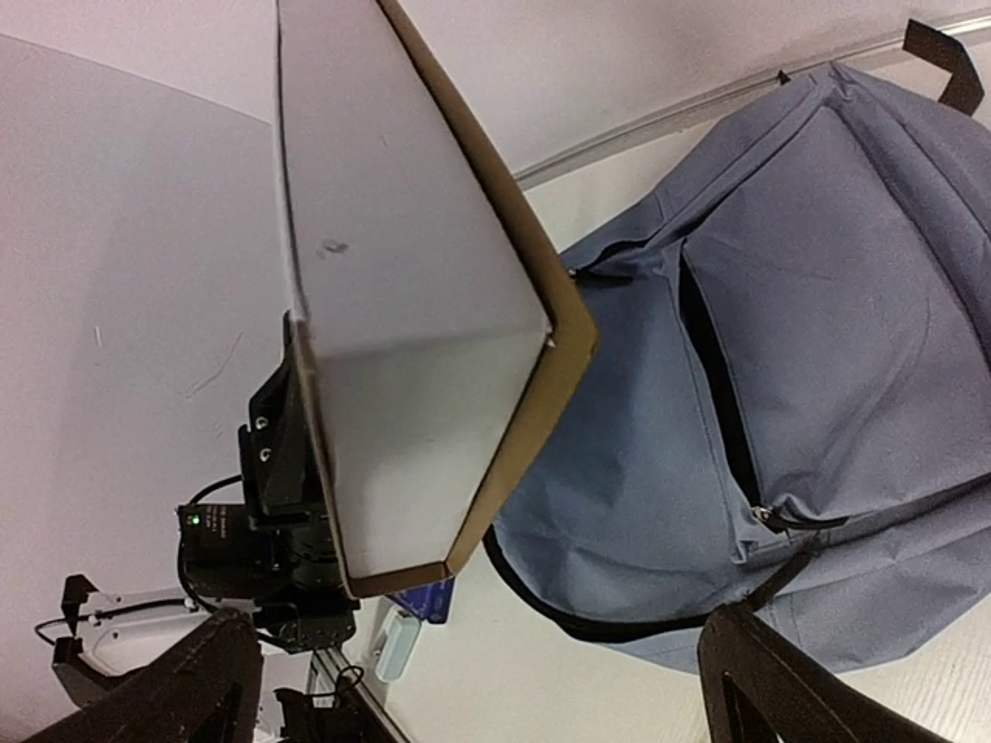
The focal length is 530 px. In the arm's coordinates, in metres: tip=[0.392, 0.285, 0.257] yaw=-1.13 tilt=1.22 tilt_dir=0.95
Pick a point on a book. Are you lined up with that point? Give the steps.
Book: pixel (403, 294)
Spot straight below the gripper: (852, 597)
Gap right in the picture ≈ 0.023 m (measured parallel to the ground, though from here the point appears left of the landing spot)
Gap up in the picture ≈ 0.052 m
Picture right, in the arm's axes = (cos(yaw), sin(yaw)) = (cos(-1.13), sin(-1.13)) = (0.427, -0.904)
Picture up, in the arm's axes = (-sin(yaw), cos(yaw)) = (0.904, 0.427)
Move = gap right × picture right + gap up × picture up = 0.023 × (0.427, -0.904) + 0.052 × (0.904, 0.427) = (0.057, 0.001) m
Target = tip + move = (0.392, 0.285) + (0.057, 0.001) = (0.449, 0.286) m
Distance to move = √(0.057² + 0.001²) = 0.057 m
Lined up (within 0.02 m)? 0.057 ≥ 0.02, so no
